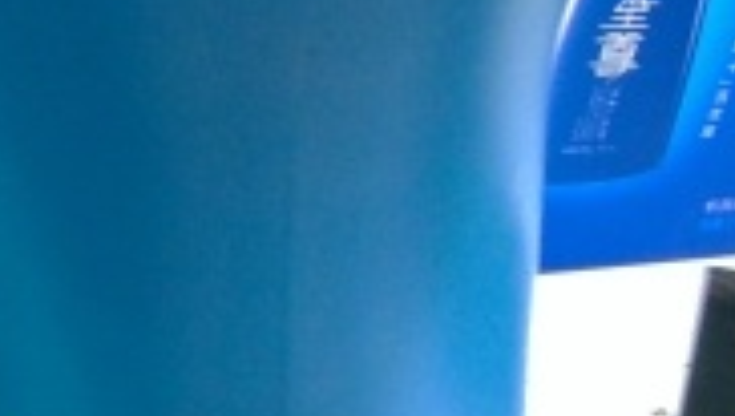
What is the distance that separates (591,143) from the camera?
0.359 metres

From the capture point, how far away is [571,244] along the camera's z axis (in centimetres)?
38.3

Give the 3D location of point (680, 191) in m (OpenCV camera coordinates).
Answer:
(0.122, -0.006, 0.388)

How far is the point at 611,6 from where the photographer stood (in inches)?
12.98

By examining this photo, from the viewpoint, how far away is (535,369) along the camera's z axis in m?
0.332

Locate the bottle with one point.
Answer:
[240,252]

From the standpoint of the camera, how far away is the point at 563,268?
1.280ft

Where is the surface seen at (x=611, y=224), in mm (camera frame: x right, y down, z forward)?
(96, 7, 385)

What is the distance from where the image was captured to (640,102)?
1.169ft

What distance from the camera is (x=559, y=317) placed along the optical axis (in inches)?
14.27

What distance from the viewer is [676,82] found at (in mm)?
357

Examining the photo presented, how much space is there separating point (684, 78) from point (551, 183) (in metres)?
0.059
